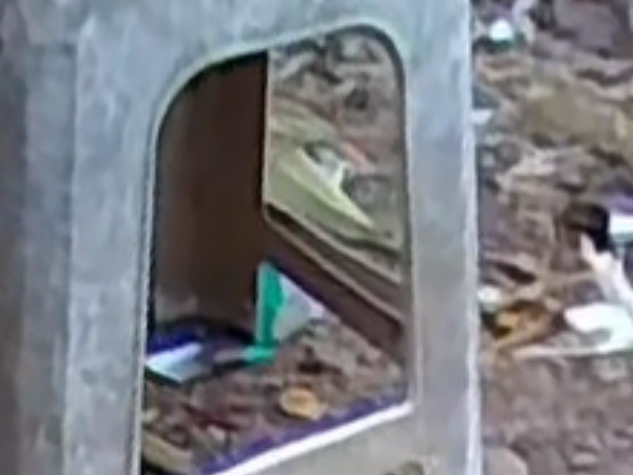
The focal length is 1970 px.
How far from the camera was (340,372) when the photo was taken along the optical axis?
4.854 ft

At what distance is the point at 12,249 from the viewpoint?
3.372 feet

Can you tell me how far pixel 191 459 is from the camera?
1349 millimetres

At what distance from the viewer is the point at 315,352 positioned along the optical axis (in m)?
1.474

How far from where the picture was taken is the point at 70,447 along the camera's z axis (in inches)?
42.05

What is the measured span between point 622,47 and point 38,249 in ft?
3.332

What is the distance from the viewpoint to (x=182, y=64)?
1.010 meters

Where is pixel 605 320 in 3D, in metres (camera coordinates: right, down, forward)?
(0.222, 0.064, 1.526)

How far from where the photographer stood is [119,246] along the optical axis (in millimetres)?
1022

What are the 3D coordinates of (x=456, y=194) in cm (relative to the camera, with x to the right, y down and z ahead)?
(8.4, -2.6, 119.2)

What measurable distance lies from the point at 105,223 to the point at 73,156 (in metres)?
0.040

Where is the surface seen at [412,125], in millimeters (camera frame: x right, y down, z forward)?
(56, -65, 1150)

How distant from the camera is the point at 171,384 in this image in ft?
4.740

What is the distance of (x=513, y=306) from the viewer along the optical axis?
5.079 feet
